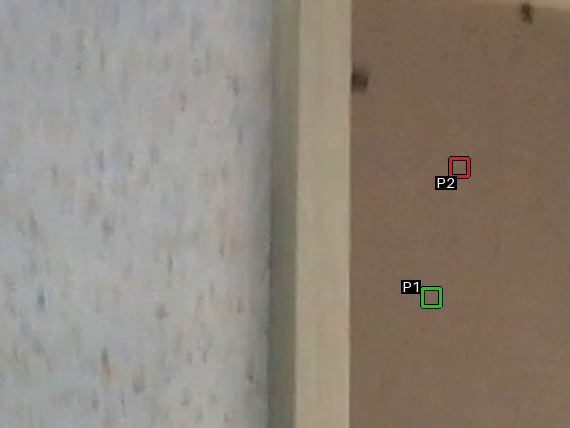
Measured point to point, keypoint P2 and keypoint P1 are 0.05 m apart.
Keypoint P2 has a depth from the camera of 0.28 m.
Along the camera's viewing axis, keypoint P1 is 0.27 m out.
